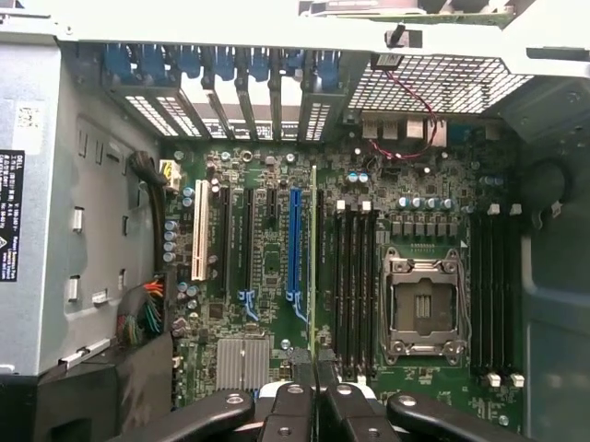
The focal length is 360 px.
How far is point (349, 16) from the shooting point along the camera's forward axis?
0.908ft

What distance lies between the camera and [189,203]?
1.037 ft

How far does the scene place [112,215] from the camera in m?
0.24

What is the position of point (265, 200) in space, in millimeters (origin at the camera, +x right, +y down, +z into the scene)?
(-25, -22, 325)

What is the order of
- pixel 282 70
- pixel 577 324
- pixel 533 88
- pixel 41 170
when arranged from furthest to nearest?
pixel 577 324
pixel 533 88
pixel 282 70
pixel 41 170

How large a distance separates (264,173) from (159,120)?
98 mm

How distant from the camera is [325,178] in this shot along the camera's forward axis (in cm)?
32.9

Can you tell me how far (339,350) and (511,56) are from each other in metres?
0.25

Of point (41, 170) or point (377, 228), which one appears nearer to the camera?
point (41, 170)

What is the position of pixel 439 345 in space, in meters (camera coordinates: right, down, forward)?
(0.127, 0.106, 0.317)

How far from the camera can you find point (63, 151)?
0.19m

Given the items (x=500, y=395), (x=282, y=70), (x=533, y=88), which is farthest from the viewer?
(x=500, y=395)

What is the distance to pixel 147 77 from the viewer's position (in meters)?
0.22

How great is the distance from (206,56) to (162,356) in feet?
0.69

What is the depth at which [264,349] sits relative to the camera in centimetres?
31.1

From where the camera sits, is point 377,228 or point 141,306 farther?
point 377,228

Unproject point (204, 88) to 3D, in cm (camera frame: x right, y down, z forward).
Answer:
(-5.5, -8.4, 22.2)

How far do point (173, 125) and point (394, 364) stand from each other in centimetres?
27.5

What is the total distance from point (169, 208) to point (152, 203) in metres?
0.02

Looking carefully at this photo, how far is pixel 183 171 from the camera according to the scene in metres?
0.33

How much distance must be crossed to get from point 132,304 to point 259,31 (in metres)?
0.19

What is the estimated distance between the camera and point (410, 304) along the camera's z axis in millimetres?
320

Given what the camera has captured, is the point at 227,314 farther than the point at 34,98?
Yes
